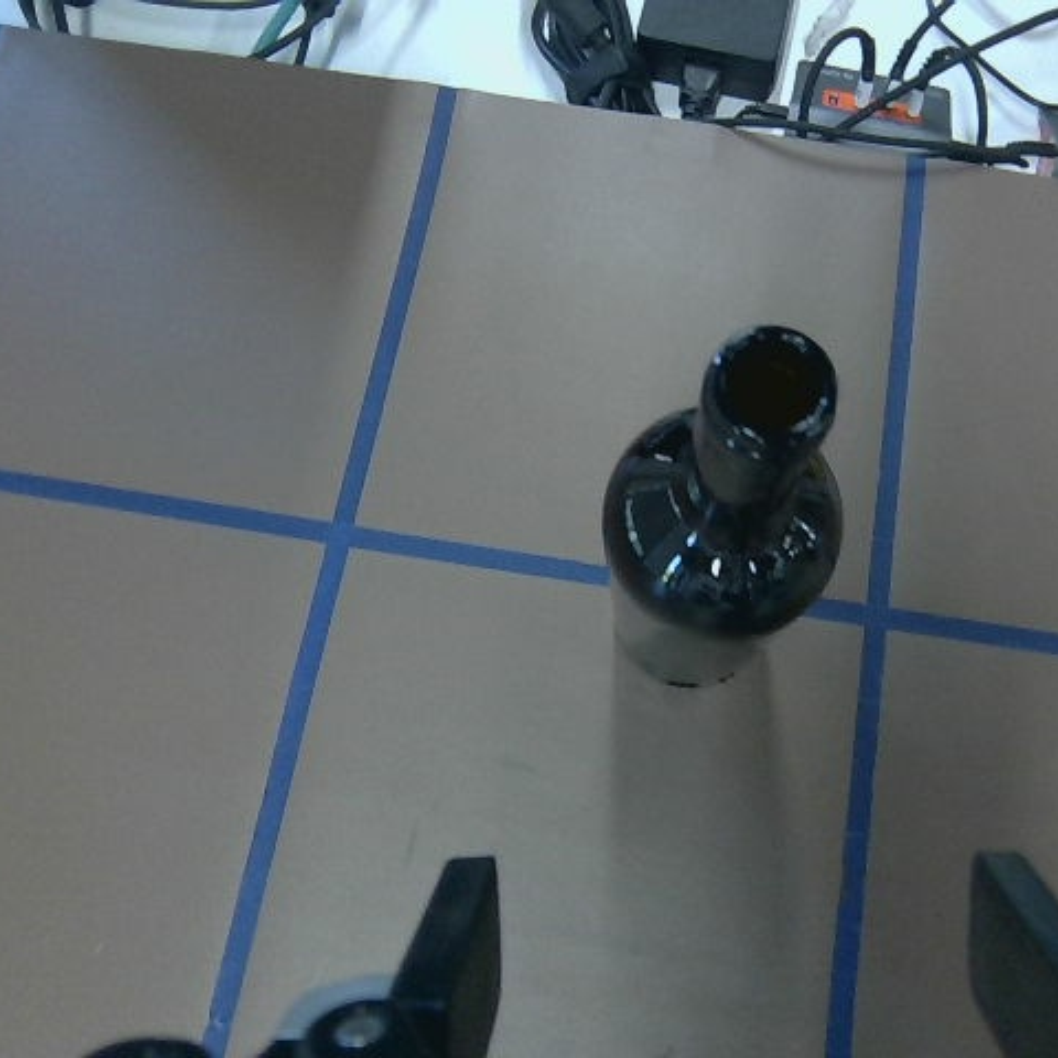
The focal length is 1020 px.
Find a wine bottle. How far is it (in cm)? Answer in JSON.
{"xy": [726, 541], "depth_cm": 26.8}
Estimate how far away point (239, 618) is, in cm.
44.1
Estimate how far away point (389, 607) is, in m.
0.445
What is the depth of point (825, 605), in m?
0.453
